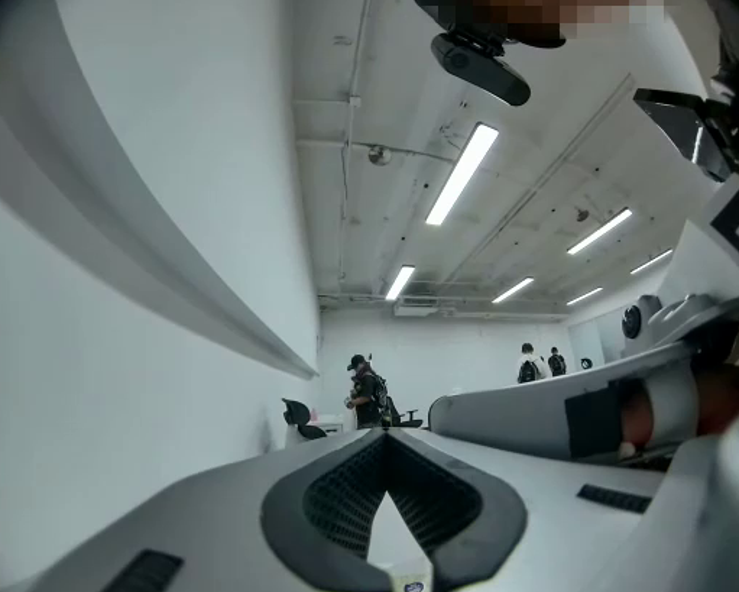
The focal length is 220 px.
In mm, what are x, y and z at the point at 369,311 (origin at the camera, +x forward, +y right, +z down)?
(5288, -2, 385)

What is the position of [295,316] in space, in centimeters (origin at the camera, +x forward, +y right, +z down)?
(208.8, -72.6, 19.1)

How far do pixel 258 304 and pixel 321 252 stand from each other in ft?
7.923

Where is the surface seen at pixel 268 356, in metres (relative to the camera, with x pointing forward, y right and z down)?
(1.631, -0.821, 0.474)

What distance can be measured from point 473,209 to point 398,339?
3286 millimetres

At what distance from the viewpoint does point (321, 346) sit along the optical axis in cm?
478.0

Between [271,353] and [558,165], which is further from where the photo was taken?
[558,165]

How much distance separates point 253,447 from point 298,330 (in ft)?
4.089

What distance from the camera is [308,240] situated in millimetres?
3049

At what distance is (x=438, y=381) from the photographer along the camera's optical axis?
474.4 cm

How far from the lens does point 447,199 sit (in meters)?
2.087

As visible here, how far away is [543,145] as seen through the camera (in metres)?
1.823

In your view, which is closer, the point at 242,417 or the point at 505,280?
the point at 242,417

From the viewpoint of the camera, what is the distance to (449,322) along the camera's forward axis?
545.5 centimetres

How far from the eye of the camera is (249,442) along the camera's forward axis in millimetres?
1048

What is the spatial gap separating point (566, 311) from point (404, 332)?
5523 millimetres

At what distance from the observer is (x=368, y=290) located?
4814mm

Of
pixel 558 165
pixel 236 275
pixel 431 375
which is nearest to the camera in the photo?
pixel 236 275

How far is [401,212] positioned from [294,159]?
5.158 ft

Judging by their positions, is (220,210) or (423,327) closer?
(220,210)

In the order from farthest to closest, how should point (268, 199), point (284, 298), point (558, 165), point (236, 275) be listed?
point (558, 165), point (284, 298), point (268, 199), point (236, 275)

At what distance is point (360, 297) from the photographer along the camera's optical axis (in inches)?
186.99

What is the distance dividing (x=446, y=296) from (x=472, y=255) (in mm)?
1506
